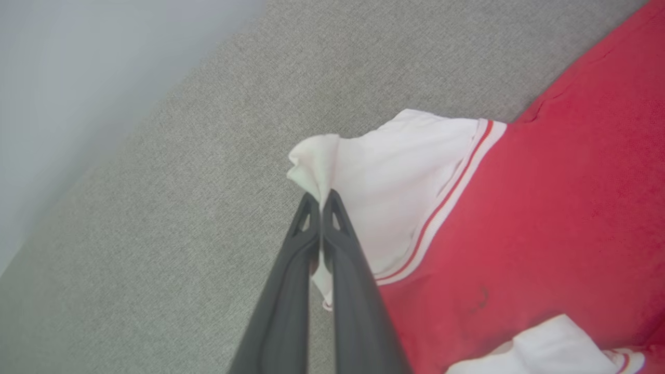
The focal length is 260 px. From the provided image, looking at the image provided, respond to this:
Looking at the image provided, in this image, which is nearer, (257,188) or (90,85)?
(257,188)

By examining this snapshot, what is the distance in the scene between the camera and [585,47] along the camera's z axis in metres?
0.186

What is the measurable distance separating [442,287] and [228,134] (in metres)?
0.203

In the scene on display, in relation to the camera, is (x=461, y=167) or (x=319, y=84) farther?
(x=319, y=84)

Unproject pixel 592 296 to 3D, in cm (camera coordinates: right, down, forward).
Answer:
(17.7, 8.0, 16.2)

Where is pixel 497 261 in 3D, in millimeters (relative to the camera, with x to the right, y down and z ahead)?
(113, 56, 170)

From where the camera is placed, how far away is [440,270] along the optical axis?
172 mm

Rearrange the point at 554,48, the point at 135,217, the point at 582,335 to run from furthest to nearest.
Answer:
the point at 135,217 > the point at 554,48 > the point at 582,335

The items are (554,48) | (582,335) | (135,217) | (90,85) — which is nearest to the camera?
(582,335)

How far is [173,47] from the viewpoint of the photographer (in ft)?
1.134

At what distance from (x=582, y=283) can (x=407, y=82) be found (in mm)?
188

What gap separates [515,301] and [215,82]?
0.295 m

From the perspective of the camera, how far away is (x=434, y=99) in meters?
0.194

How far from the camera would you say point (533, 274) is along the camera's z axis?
0.547 ft

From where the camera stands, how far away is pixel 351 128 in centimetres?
19.9

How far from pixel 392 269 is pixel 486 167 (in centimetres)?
9.8

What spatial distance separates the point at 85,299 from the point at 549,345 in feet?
1.173

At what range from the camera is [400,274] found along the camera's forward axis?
173mm

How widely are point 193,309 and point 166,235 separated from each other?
2.53 inches

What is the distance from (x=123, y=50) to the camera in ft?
1.018

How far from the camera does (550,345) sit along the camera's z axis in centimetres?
15.0

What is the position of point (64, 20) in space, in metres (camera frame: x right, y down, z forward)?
(-0.285, -0.168, 0.247)

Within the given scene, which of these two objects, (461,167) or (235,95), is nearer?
(461,167)
